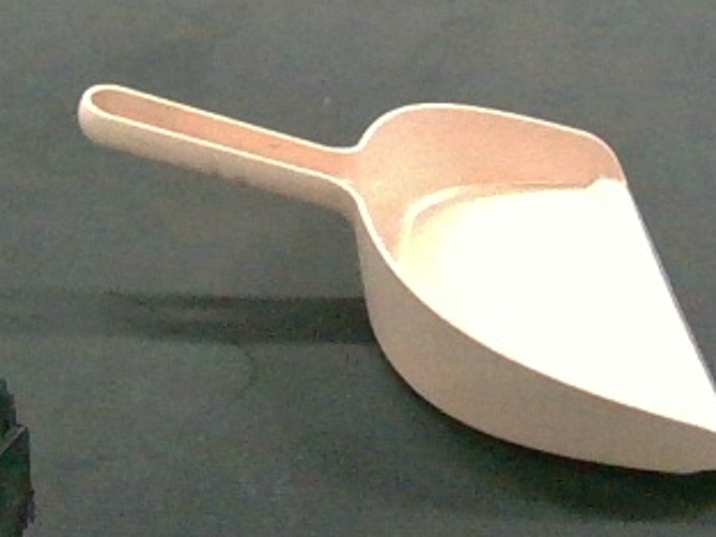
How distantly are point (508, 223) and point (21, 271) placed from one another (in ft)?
0.837

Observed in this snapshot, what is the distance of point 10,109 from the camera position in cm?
61.5

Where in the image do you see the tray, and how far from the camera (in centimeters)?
(506, 306), 44.2 centimeters

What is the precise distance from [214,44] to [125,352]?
38.9cm

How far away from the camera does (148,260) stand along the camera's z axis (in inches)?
18.53

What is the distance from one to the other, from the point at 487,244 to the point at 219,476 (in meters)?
0.198

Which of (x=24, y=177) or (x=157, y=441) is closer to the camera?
(x=157, y=441)

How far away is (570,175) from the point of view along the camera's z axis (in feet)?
1.805

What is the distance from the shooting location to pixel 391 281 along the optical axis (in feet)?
1.218

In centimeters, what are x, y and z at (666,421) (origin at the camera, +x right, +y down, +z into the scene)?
(11.6, 5.7, 35.6)

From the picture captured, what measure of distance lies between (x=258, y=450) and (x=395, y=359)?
0.070 metres

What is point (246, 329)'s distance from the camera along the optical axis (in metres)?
0.429

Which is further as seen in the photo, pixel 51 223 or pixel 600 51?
pixel 600 51

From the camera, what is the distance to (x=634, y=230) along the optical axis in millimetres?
505

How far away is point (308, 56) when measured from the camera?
2.366 ft

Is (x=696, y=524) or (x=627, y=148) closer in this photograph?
(x=696, y=524)

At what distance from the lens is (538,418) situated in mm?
365

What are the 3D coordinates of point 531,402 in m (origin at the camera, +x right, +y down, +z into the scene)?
(0.066, 0.051, 0.362)
